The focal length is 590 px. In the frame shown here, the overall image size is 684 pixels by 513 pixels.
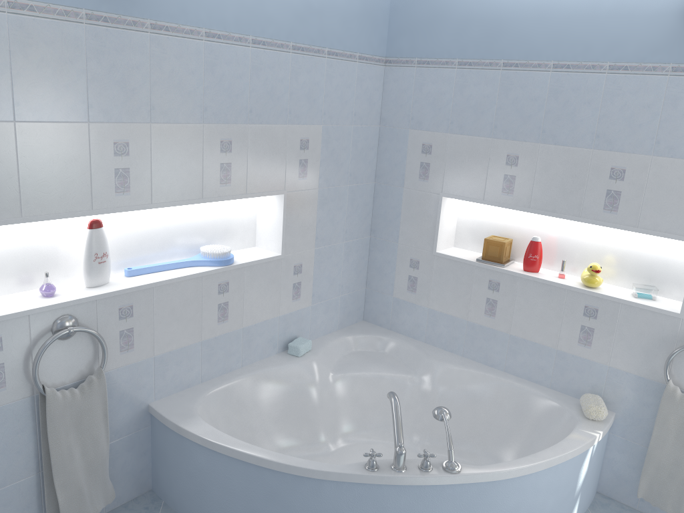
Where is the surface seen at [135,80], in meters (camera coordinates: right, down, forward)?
(-0.78, -0.67, 2.24)

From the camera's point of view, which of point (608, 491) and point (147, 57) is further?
point (608, 491)

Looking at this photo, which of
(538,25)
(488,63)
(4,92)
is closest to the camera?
(4,92)

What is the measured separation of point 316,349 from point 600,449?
150 cm

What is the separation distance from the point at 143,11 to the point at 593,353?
2.49m

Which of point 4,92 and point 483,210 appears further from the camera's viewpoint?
point 483,210

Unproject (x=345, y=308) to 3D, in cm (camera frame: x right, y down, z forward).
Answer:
(2, 32, 361)

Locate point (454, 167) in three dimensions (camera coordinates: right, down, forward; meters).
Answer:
(0.61, -0.48, 3.19)

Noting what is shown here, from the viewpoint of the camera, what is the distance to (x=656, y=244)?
279cm

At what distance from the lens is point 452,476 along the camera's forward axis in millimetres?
2280

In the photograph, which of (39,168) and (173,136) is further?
(173,136)

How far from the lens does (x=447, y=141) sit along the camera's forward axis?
320 cm

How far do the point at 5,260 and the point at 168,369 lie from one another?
826 mm

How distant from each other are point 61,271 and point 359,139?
1.72 meters

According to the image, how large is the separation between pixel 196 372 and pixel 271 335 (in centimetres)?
48

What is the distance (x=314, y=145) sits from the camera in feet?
10.1

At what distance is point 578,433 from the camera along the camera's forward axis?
264 cm

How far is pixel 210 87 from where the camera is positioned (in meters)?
2.51

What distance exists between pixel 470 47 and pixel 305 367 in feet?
6.12

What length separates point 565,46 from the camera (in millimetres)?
2732

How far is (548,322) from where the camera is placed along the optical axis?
3.00 m

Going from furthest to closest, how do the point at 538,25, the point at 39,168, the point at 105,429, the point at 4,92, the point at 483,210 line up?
the point at 483,210 → the point at 538,25 → the point at 105,429 → the point at 39,168 → the point at 4,92

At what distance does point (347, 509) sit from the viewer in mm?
2301
